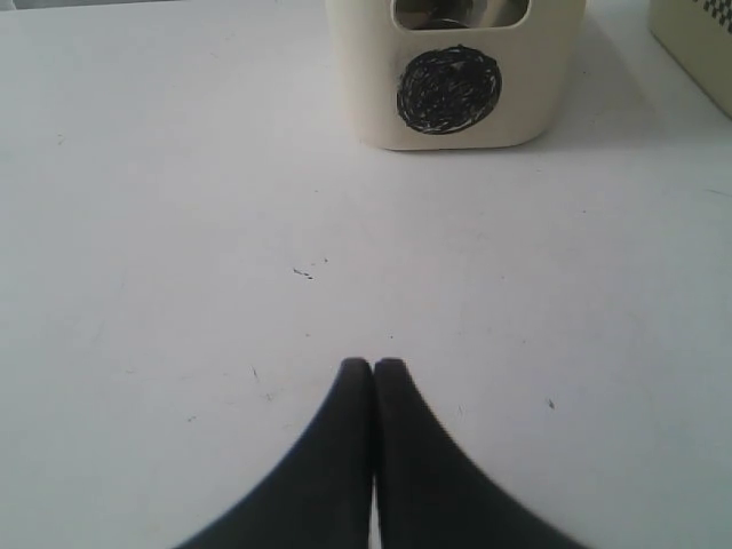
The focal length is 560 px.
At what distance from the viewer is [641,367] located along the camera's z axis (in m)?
0.264

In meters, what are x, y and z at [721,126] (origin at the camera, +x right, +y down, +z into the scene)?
(0.258, -0.089, 0.411)

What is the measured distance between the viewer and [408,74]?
1.148ft

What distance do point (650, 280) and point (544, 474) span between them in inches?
5.26

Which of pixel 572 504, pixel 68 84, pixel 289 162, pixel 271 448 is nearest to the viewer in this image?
pixel 572 504

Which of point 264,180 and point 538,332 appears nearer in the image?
point 538,332

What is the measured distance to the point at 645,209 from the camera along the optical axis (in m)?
0.349

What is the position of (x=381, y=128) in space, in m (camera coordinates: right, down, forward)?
(0.012, -0.083, 0.387)

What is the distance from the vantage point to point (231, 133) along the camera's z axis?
43.7 cm

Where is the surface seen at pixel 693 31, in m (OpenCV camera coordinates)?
(0.254, -0.168, 0.437)

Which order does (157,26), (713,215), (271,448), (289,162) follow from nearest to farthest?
(271,448)
(713,215)
(289,162)
(157,26)

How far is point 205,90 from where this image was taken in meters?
0.488

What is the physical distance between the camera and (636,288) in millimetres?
301

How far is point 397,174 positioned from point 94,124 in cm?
25.3

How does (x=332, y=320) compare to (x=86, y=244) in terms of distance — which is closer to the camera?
(x=332, y=320)

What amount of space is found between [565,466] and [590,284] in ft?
0.360

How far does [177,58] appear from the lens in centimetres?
53.5

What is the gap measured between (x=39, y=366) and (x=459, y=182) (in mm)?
264

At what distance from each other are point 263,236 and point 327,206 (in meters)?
0.047

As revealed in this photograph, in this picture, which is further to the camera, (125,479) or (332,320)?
(332,320)

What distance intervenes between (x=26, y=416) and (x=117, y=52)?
408 millimetres

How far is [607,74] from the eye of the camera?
0.474m

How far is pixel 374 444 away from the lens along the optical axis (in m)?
0.093
